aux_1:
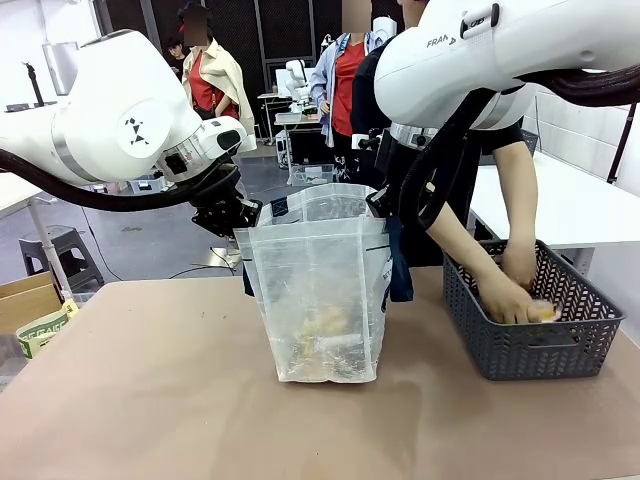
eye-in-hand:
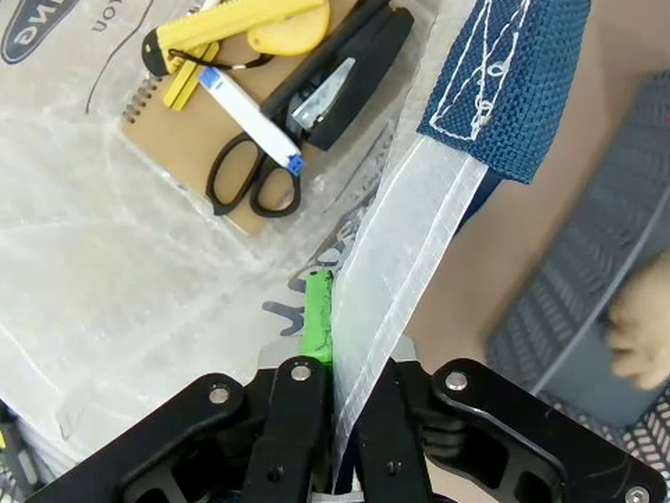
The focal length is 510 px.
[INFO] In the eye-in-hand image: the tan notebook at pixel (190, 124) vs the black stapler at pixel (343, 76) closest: the black stapler
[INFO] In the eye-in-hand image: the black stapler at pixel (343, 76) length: 78mm
